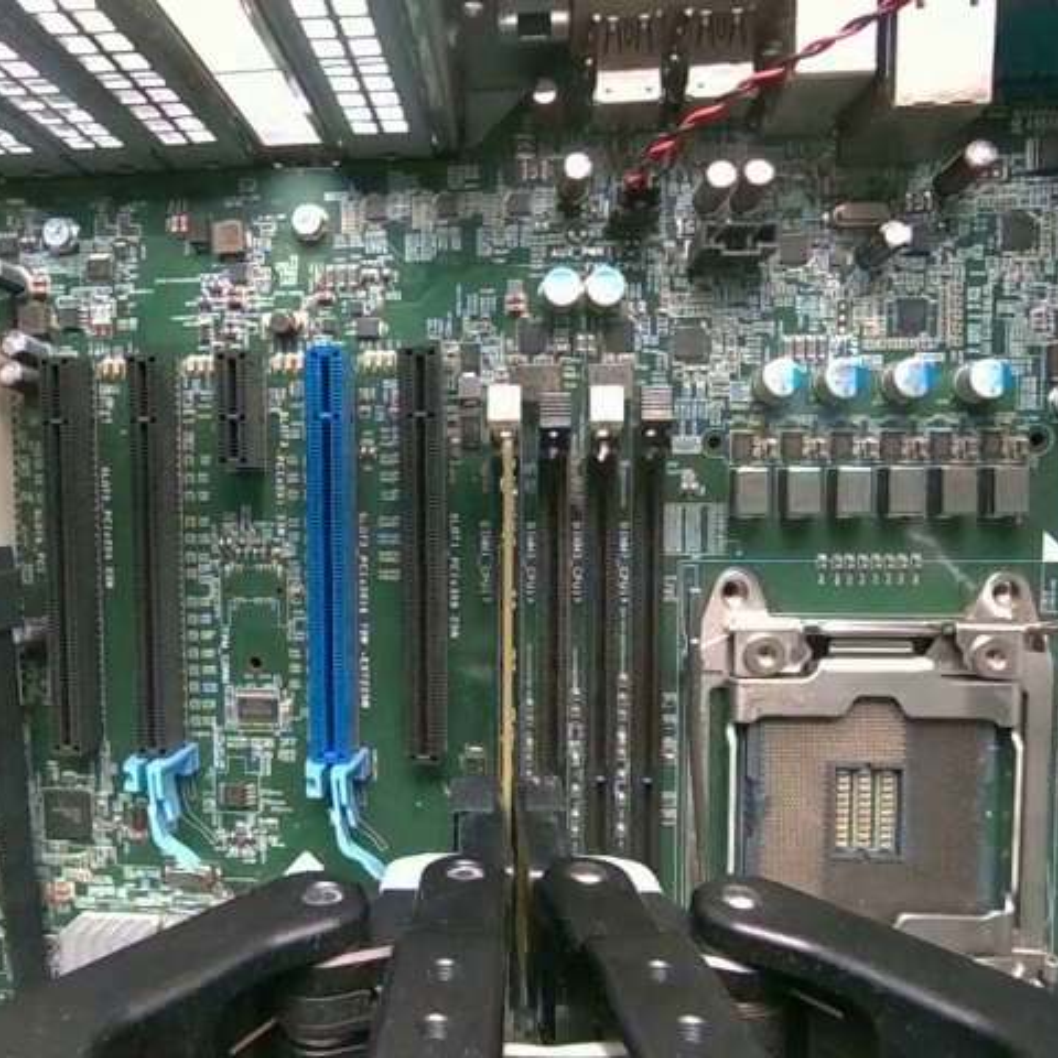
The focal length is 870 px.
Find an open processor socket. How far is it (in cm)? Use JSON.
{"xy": [867, 772], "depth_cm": 18.5}
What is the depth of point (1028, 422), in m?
0.181
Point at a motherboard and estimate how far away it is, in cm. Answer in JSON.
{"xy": [624, 397], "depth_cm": 18.2}
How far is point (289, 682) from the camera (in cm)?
20.0
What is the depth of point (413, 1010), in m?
0.076
